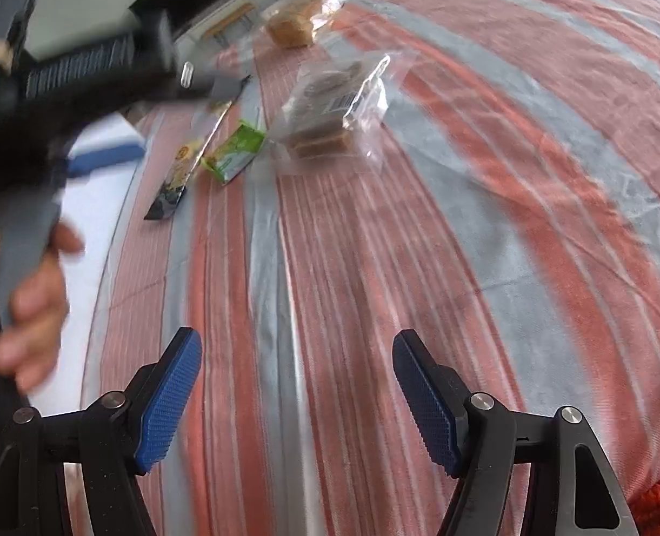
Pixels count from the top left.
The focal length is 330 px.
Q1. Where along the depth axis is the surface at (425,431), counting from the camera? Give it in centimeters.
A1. 8.5 cm

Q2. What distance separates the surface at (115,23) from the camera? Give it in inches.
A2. 72.1 in

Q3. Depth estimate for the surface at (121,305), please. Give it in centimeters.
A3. 25.2 cm

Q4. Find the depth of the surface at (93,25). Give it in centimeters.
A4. 175.0 cm

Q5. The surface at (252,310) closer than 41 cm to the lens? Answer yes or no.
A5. yes

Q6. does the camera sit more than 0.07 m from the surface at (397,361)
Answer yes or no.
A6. yes

